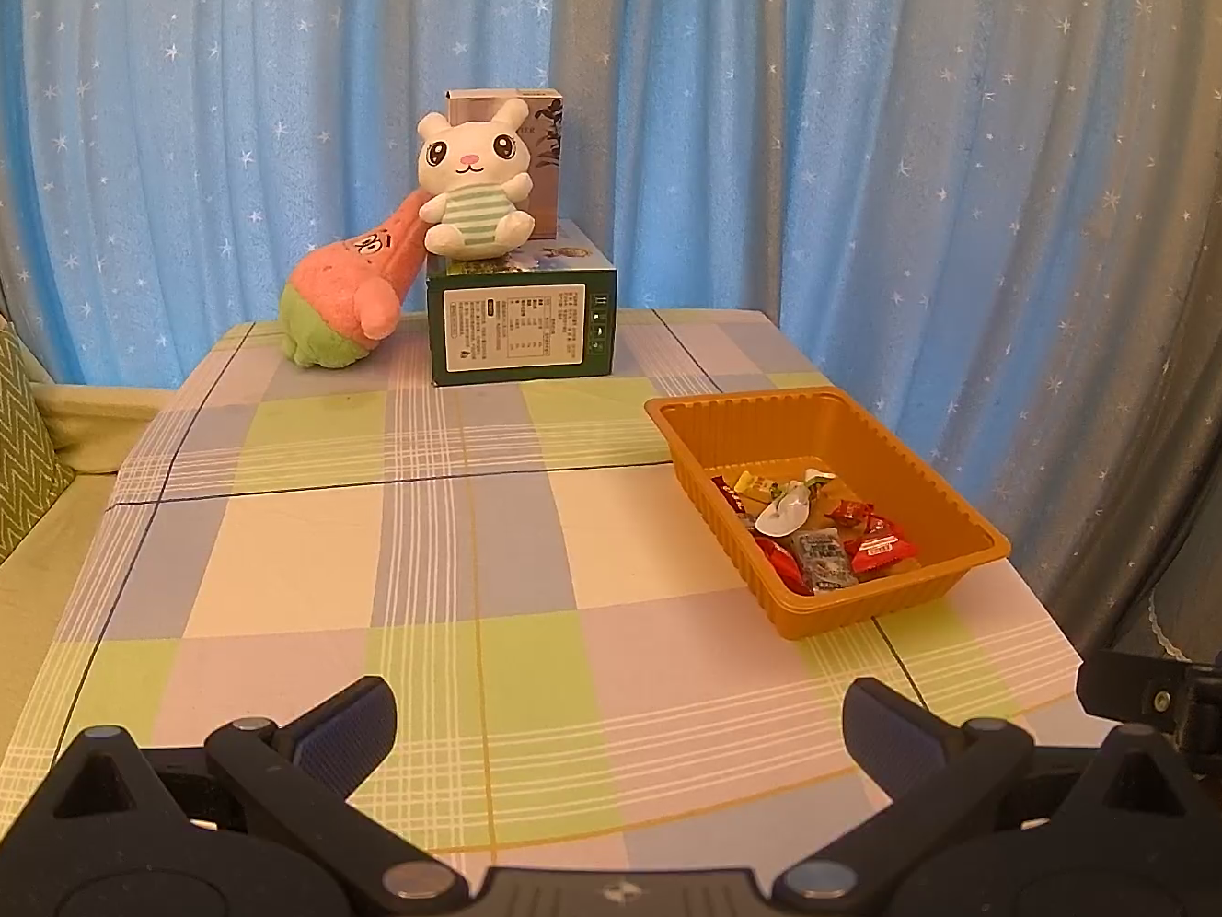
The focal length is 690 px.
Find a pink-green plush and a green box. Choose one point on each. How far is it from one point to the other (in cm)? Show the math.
Pink-green plush: pixel (344, 293), depth ≈ 70.1 cm
Green box: pixel (538, 309), depth ≈ 71.2 cm
Gap across the image ≈ 22.4 cm
Depth gap = 71.2 - 70.1 = 1.1 cm
Distance = √(gap across the image² + depth gap²) = √(22.4² + 1.1²) = 22.4 cm
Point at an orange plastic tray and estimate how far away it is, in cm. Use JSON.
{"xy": [814, 425], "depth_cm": 66.2}
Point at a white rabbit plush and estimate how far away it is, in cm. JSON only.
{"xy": [472, 164], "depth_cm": 64.5}
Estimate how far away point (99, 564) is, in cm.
46.2
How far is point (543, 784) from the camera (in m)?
0.370
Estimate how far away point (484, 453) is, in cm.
63.3
